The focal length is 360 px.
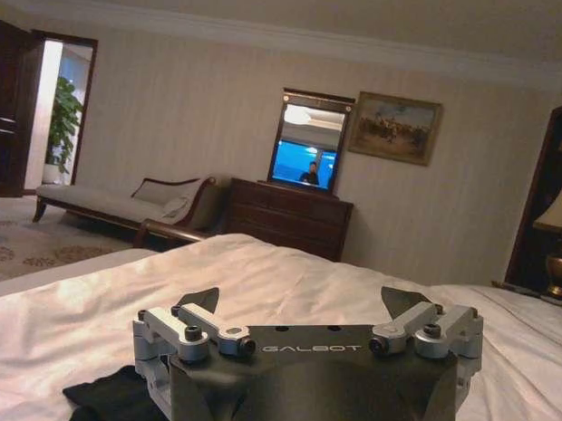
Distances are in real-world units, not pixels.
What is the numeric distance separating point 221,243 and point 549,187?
3079 millimetres

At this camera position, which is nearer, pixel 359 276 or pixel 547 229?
pixel 359 276

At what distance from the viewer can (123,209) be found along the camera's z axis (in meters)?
3.362

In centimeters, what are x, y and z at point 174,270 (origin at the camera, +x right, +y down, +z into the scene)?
(-31.7, 17.8, 106.4)

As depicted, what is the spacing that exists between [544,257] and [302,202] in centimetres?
213.7

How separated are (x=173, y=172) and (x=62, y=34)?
2172 mm

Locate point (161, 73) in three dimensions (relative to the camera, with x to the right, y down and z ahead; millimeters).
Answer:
(-1334, -1534, 3996)

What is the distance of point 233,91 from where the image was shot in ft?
12.630

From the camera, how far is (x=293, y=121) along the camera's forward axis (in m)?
3.708

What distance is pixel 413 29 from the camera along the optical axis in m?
3.138

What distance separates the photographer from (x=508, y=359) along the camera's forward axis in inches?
36.71

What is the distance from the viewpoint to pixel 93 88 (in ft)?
13.663

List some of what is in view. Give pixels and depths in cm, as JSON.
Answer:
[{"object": "chaise", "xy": [126, 201], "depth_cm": 358.3}]

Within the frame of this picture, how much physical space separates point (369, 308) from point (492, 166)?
9.742 feet

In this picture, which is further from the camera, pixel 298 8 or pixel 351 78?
pixel 351 78

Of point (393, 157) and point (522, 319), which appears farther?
point (393, 157)

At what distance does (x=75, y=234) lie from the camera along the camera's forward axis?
3358 millimetres

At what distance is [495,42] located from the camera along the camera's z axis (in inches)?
120.92
